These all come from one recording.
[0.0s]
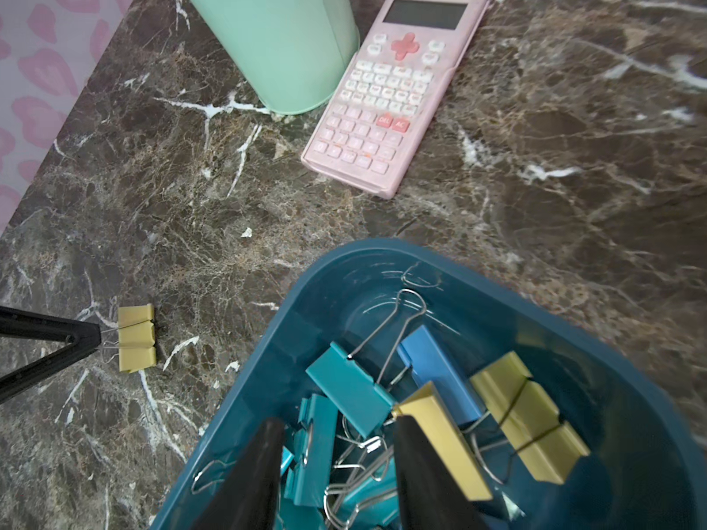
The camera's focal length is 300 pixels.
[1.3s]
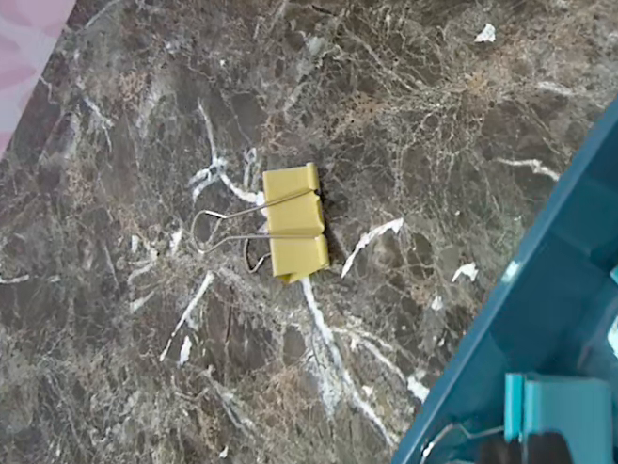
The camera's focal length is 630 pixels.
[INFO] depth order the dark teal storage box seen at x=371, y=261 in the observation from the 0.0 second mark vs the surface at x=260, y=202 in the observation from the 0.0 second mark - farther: The surface at x=260, y=202 in the observation from the 0.0 second mark
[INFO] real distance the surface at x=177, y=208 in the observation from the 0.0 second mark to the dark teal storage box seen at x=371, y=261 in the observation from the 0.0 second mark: 22.7 cm
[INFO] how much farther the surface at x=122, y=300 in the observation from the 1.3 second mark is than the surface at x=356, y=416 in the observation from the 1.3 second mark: 14.2 cm
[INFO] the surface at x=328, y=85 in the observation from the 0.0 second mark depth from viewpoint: 25.0 cm
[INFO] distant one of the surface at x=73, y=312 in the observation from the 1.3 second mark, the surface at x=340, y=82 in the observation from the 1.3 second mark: The surface at x=73, y=312 in the observation from the 1.3 second mark
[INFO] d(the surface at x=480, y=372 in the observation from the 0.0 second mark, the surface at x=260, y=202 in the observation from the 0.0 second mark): 20.3 cm
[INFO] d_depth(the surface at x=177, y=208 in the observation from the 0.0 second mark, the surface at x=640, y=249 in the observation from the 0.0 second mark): 10.8 cm
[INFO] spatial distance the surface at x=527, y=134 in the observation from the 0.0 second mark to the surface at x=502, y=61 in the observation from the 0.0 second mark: 5.9 cm
